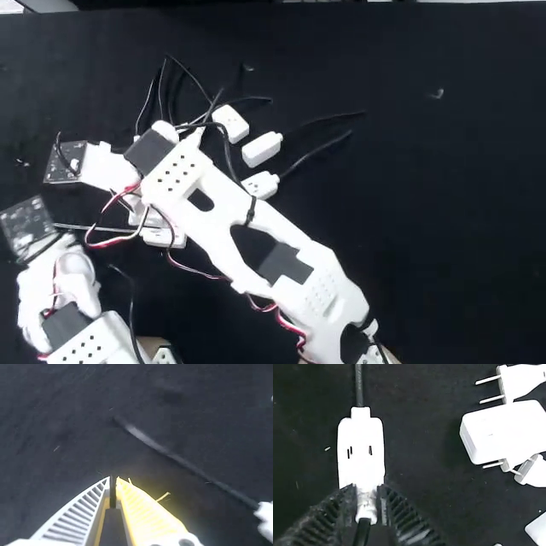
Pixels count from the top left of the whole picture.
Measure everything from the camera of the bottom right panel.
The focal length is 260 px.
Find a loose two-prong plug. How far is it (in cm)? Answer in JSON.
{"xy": [530, 377], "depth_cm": 15.7}
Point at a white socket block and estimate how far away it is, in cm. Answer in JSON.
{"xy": [507, 434], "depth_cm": 15.6}
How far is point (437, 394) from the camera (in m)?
0.172
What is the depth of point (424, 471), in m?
0.191
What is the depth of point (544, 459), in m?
0.190
